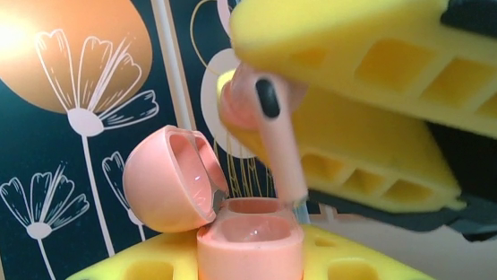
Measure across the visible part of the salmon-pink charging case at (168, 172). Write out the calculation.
True span ≈ 2.4 cm
Endpoints: (150, 136), (196, 228)
Apparent span = sqrt((196 - 150)^2 + (228 - 136)^2) = 103 px
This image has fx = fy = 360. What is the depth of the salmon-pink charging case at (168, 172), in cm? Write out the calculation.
Depth = focal length * true span / apparent span = 360 * 2.4 / 103 = 8.4 cm
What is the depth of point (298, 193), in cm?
6.7
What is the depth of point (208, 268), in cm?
7.2
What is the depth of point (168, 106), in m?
0.655
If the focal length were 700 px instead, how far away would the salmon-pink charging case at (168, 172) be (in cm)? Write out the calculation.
Depth = focal length * true span / apparent span = 700 * 2.4 / 103 = 16.3 cm
